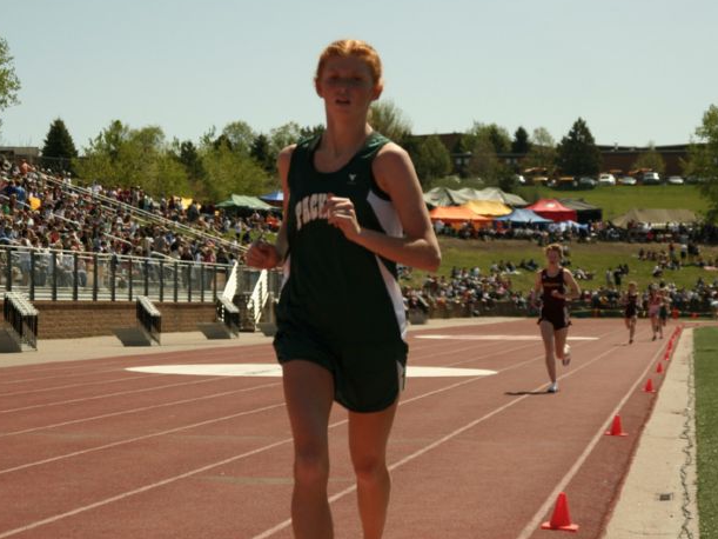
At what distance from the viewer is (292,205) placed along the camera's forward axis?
493cm

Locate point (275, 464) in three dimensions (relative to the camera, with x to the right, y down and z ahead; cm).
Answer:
(-63, 146, 1001)

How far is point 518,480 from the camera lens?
9.47 m

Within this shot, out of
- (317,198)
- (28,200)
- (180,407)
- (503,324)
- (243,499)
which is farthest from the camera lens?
(503,324)

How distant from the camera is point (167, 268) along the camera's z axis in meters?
38.9

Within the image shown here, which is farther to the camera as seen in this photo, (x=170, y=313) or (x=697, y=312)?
(x=697, y=312)

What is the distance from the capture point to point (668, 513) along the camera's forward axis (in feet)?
27.0

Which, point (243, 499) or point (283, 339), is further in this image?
point (243, 499)

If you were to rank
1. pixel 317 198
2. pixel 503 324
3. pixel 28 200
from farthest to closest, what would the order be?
pixel 503 324 → pixel 28 200 → pixel 317 198

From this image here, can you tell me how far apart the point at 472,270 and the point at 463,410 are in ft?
207

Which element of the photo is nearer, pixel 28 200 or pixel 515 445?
pixel 515 445

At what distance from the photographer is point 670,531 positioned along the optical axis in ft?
24.8

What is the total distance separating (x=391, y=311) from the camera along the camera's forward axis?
4802 mm

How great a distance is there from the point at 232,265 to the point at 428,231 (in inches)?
1506

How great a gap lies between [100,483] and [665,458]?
4.84 meters

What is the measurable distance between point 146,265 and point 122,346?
23.5 feet

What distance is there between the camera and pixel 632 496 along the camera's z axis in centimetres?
896

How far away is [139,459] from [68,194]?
34070mm

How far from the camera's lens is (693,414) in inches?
606

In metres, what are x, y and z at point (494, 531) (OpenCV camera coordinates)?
(0.75, 1.45, 7.43)

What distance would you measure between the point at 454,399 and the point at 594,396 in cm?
242

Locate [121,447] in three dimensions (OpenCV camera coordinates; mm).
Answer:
(-1955, 1466, 10953)

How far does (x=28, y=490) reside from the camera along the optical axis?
853cm
